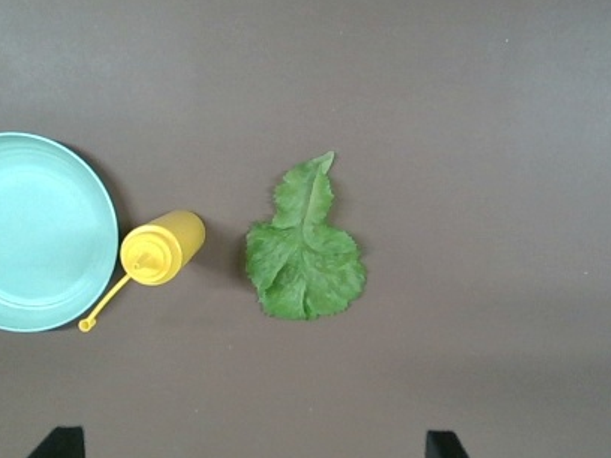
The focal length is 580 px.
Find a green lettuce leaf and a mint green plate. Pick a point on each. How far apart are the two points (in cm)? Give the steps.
Green lettuce leaf: pixel (306, 253), depth ≈ 57.4 cm
Mint green plate: pixel (18, 232), depth ≈ 58.5 cm
Difference in the image plane ≈ 29.2 cm
Depth difference = 58.5 - 57.4 = 1.1 cm
Distance = sqrt(difference in the image plane^2 + depth difference^2) = sqrt(29.2^2 + 1.1^2) = 29.2 cm
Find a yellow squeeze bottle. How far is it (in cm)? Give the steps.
Position in the image: (163, 247)
Edges: (121, 243), (147, 285)
Span in the image = sqrt((147 - 121)^2 + (285 - 243)^2) = 49 px
Actual span ≈ 3.7 cm
Distance = focal length * actual span / span in the image = 580 * 3.7 / 49 = 43.8 cm
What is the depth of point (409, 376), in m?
0.605
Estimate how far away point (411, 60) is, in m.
0.559
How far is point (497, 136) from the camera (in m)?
0.568
